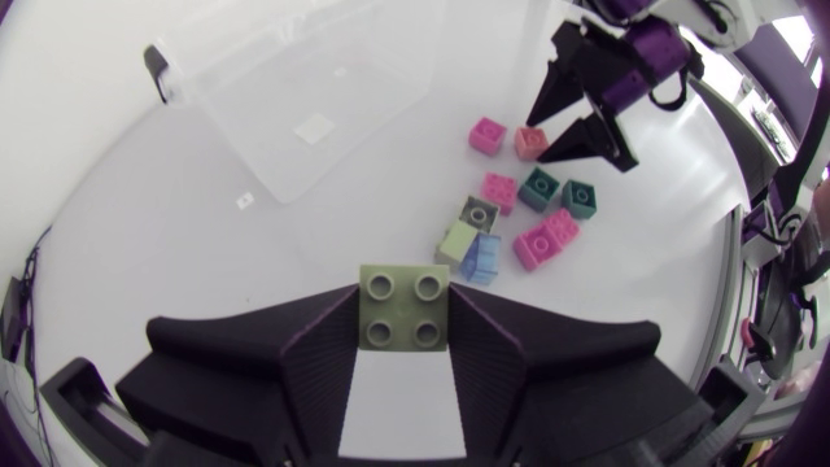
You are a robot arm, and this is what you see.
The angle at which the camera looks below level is 65°.
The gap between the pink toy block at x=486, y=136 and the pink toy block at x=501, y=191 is 4cm.
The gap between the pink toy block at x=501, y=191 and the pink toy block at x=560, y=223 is 3cm.
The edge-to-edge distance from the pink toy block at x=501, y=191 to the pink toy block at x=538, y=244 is 3cm.
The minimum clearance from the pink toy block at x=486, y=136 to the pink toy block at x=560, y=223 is 9cm.
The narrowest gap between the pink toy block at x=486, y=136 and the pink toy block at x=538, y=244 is 9cm.
